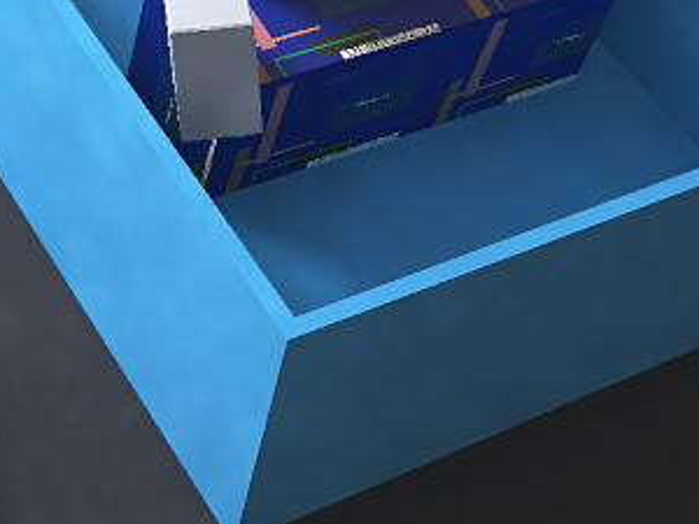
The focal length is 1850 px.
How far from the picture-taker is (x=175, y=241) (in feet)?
2.038

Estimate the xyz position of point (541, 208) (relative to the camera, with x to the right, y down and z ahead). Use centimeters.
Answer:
(8.2, -2.3, 79.5)

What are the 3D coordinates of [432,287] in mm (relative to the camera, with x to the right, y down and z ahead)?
(27, 8, 598)

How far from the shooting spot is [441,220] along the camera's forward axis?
30.69 inches

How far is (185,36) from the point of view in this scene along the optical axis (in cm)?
63.5

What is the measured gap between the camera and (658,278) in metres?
0.690

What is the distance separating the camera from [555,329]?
0.674 m

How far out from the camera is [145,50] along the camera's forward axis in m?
0.761

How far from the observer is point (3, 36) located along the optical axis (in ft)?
2.299

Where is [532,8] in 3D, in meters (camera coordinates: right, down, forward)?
(0.076, -0.106, 0.776)

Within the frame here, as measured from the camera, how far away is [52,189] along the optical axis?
0.706 m

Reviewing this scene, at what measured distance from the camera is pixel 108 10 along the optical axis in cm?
82.5
